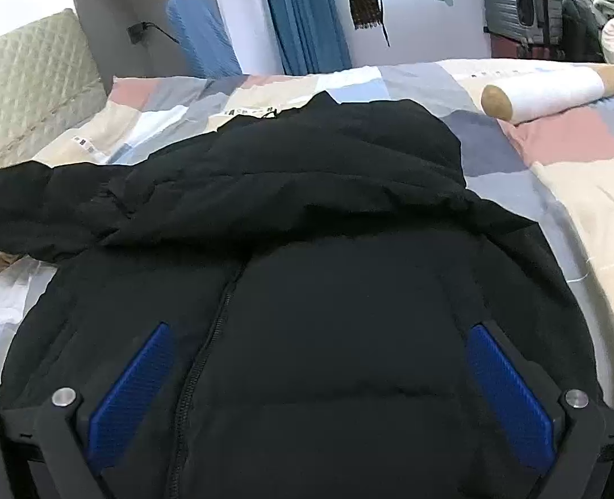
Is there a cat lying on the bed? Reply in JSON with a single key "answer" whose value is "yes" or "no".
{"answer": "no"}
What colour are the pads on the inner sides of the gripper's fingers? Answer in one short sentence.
The pads on the gripper's fingers are blue.
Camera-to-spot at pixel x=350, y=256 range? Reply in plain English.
Looks like 279 millimetres.
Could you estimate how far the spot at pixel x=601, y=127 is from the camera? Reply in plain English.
Around 414 millimetres.
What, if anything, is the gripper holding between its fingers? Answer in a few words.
Nothing; its fingers are open.
